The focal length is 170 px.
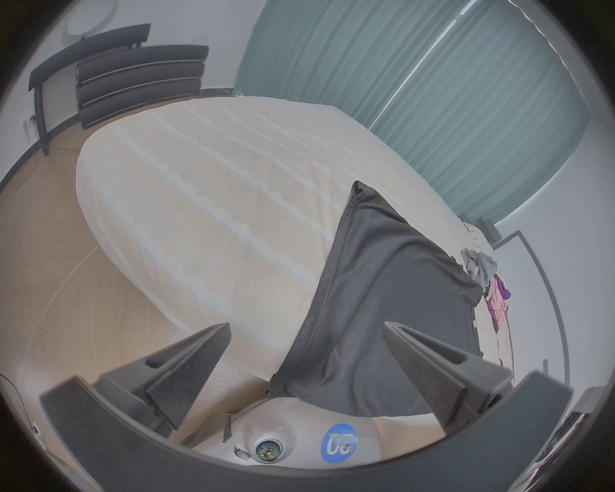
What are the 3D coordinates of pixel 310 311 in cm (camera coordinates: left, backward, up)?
(-0.4, -16.7, -6.9)

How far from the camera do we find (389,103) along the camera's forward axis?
1065mm

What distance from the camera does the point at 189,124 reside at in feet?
0.744

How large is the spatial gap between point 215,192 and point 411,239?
0.384m

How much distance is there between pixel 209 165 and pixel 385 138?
5.368 ft

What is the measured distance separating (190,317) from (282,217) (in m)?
0.162

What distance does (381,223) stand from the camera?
306 mm

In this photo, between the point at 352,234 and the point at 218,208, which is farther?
the point at 352,234

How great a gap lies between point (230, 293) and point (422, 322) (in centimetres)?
29.4

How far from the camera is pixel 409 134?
3.806 ft

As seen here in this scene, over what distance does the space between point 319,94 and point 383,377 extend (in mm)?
1929

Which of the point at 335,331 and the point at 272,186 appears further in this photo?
the point at 272,186

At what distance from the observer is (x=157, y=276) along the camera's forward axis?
5.14 inches

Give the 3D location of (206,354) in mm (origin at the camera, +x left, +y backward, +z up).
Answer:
(49, -64, -53)

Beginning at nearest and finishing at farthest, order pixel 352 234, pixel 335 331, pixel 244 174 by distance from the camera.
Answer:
pixel 335 331 → pixel 244 174 → pixel 352 234

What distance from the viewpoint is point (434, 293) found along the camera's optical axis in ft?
0.963

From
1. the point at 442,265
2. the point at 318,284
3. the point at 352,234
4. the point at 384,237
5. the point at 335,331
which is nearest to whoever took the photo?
the point at 335,331

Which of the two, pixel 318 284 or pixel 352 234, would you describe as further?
pixel 352 234

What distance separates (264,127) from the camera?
329 mm

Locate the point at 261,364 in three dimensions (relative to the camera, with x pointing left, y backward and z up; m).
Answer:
(0.046, -0.144, -0.121)

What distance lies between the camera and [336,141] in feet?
1.605

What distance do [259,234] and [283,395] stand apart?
17.6 centimetres

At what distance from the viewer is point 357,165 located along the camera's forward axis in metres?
0.444
